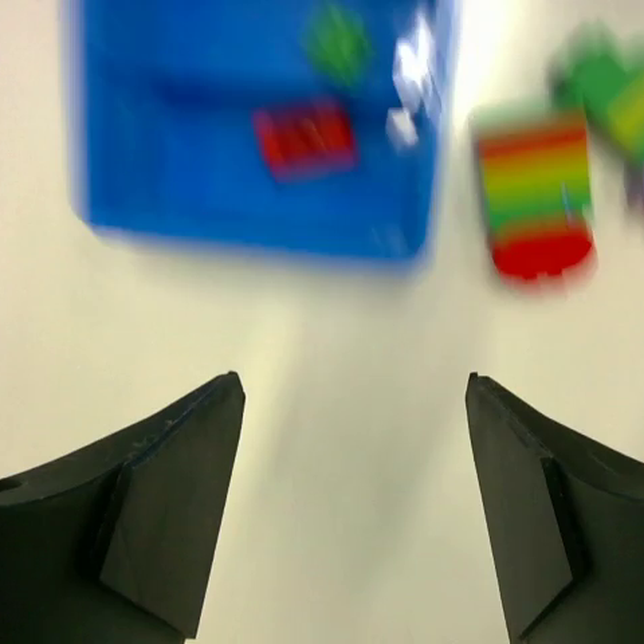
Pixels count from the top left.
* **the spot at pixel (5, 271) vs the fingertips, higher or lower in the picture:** higher
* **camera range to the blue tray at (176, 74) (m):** 0.342
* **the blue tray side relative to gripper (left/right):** left
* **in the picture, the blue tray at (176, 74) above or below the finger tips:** above
